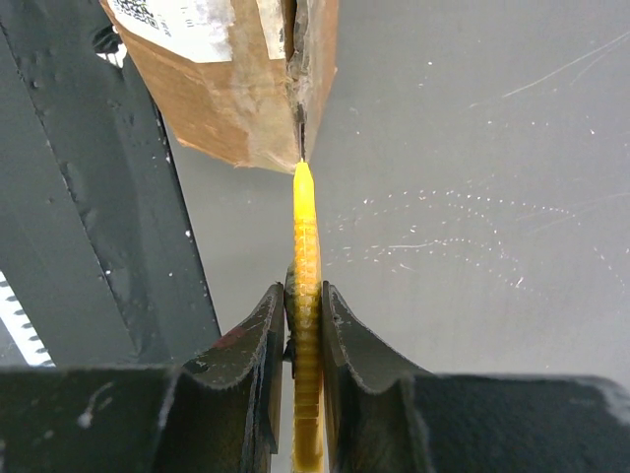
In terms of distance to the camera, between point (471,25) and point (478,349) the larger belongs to point (478,349).
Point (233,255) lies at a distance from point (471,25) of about 9.7 inches.
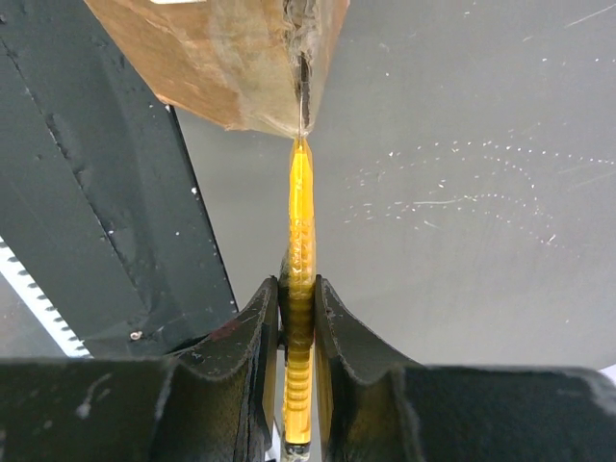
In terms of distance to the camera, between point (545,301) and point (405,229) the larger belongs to point (545,301).
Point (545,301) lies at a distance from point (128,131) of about 18.2 inches.
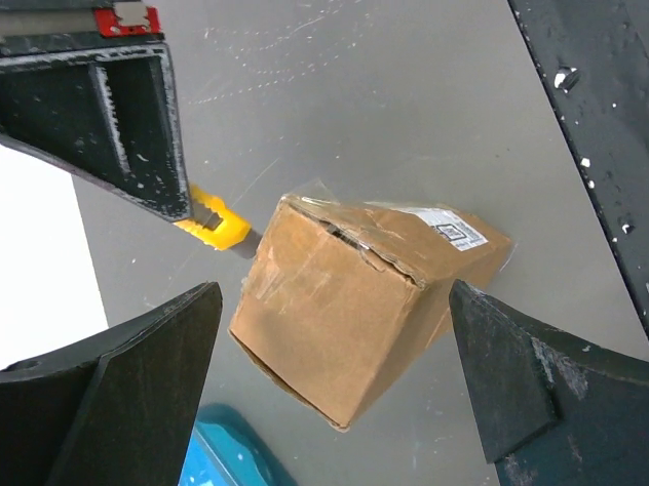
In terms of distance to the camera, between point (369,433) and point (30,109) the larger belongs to point (369,433).
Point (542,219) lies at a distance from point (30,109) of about 13.1 inches.
